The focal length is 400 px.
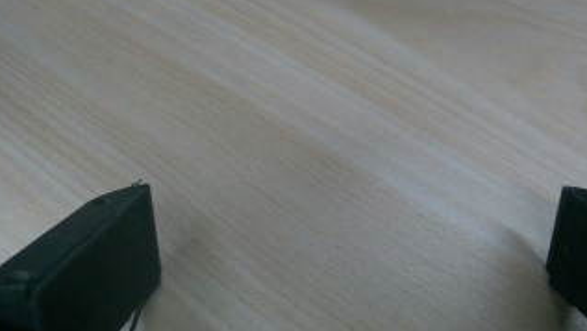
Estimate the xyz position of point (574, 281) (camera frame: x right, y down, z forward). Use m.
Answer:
(0.055, 0.023, 0.075)

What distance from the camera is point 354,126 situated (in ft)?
0.38

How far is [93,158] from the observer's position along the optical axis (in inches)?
4.51

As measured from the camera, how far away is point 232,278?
0.319 ft

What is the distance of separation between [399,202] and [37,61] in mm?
120

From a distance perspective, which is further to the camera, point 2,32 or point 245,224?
point 2,32

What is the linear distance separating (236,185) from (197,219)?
0.043 ft

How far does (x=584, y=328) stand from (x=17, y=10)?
0.19 metres

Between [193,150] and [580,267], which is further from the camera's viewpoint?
[193,150]

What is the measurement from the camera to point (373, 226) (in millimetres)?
101

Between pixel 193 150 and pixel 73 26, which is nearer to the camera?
pixel 193 150

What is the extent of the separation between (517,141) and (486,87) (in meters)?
0.02

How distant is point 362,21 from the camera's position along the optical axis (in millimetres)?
135

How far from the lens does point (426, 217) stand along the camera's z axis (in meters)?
0.10

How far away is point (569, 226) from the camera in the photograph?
3.01 inches

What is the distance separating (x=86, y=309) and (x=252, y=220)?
4.7 cm

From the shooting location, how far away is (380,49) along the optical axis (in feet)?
0.42

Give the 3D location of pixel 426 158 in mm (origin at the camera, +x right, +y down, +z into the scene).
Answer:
(37, -2, 109)

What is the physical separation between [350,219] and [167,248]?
4.6cm

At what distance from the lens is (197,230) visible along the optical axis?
10.3 cm

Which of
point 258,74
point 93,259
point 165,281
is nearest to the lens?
point 93,259

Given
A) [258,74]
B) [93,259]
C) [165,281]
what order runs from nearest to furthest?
[93,259] → [165,281] → [258,74]

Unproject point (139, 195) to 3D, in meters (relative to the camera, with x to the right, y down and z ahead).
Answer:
(-0.028, 0.006, 0.076)
